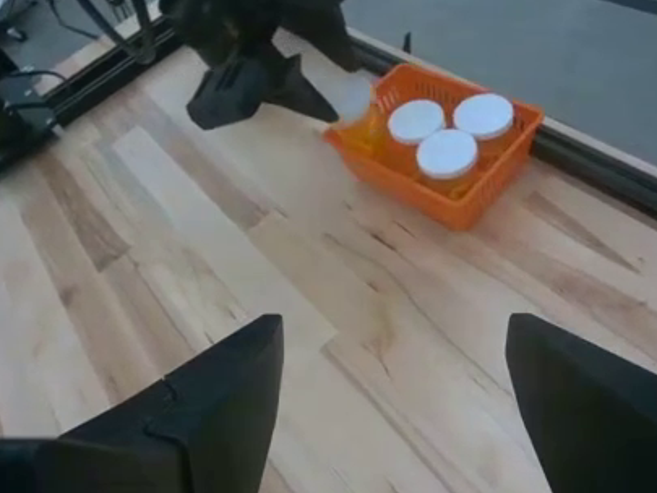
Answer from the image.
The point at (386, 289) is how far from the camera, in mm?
Approximately 418 mm.
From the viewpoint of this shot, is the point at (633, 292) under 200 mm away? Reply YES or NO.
NO.
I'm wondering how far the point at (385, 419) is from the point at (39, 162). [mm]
Approximately 566 mm.
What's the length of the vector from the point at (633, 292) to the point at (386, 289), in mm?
Approximately 175 mm.
